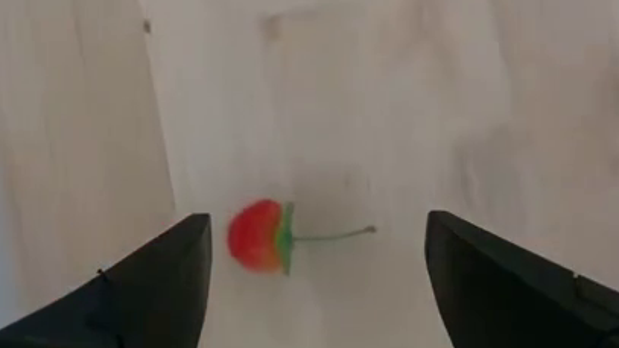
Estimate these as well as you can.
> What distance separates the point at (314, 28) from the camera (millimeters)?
200 millimetres
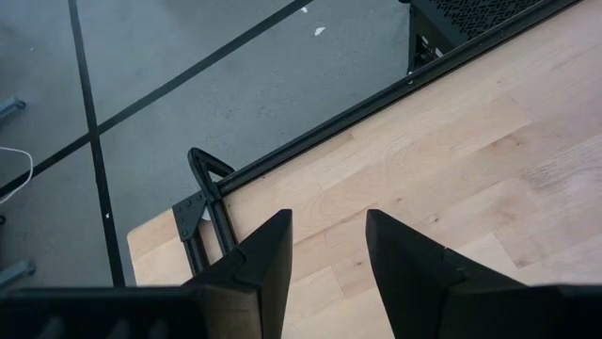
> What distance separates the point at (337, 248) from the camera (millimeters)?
410 millimetres
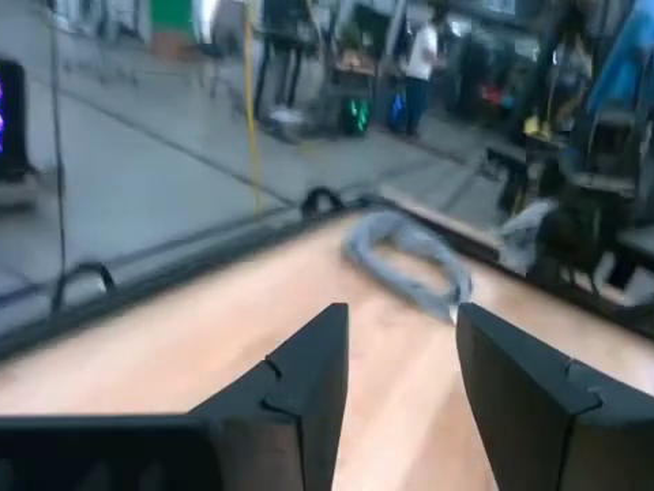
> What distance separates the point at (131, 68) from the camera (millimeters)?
4754 millimetres
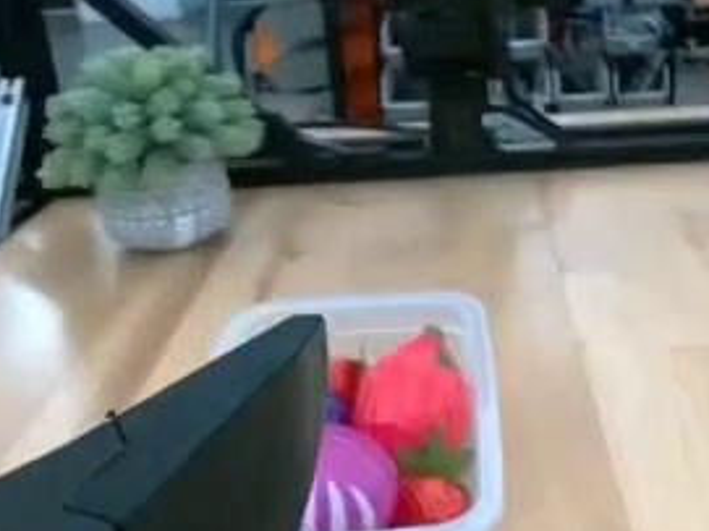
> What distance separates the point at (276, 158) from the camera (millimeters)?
763 millimetres
